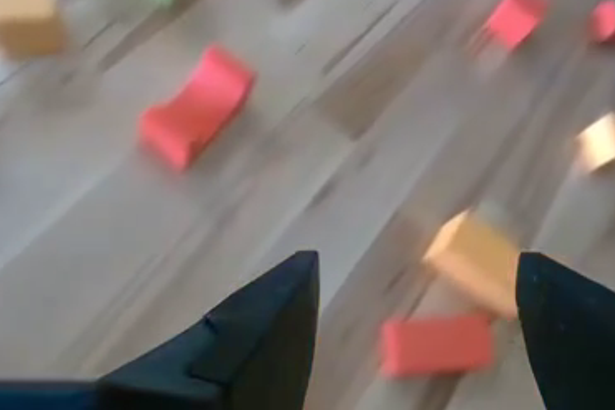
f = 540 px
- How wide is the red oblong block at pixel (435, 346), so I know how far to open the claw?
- 28 mm
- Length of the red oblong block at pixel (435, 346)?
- 63 mm
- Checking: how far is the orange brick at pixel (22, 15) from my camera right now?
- 265 mm
